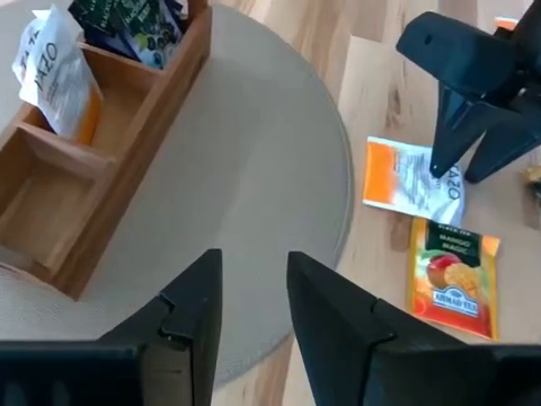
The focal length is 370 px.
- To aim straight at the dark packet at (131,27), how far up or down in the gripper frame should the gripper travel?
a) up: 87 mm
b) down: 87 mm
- a
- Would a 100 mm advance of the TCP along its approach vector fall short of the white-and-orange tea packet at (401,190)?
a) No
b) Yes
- b
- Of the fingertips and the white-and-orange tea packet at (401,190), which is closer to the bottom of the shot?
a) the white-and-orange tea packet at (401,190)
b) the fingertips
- b
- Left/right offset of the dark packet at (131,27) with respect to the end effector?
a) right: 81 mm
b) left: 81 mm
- b
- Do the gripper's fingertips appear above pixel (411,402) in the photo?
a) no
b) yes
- b
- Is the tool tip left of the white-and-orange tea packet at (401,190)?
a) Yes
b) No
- a
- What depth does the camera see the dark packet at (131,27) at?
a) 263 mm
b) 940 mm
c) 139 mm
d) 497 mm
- a
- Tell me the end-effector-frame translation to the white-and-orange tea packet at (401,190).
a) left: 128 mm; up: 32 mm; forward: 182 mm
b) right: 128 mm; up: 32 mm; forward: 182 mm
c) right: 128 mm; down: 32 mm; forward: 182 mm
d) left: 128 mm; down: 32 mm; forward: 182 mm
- c
